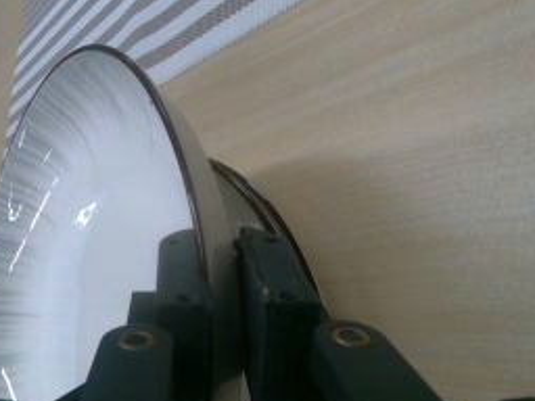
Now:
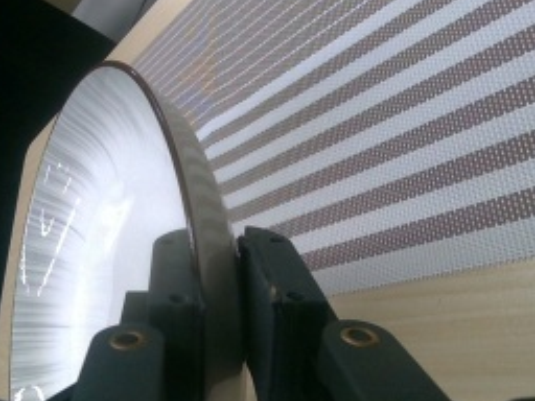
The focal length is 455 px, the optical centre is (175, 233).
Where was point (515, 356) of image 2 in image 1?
[421, 25]
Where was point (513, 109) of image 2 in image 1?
out of view
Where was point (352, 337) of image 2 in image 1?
on the gripper
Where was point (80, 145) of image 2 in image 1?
moved
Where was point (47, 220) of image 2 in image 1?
moved
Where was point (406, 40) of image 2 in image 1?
out of view
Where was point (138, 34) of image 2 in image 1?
out of view
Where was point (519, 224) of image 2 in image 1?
out of view
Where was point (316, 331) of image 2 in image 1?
on the gripper
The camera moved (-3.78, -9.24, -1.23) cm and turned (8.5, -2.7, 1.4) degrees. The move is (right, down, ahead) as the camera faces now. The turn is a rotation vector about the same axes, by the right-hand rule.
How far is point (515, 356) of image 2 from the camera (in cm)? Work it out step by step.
Same point in image 1: (421, 25)
Lens distortion: small
Without the rotation = (421, 25) rotated by (-8.5, 2.7, -1.4) degrees = (430, 92)
Disparity in y = 92 - 356 = -264 px
Pixels from centre = 92 - 233 = -141 px
Depth = (focal length * move down - pixels from centre * move ahead) / disparity = (455 * (-9.24) - (-141) * (-1.23)) / (-264) = (-4204.2 - 173.43) / (-264) = -4377.63 / (-264) = 16.6 cm
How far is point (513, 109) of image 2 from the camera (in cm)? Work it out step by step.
Same point in image 1: out of view, so can't triangulate
Depth ~ 18.3 cm
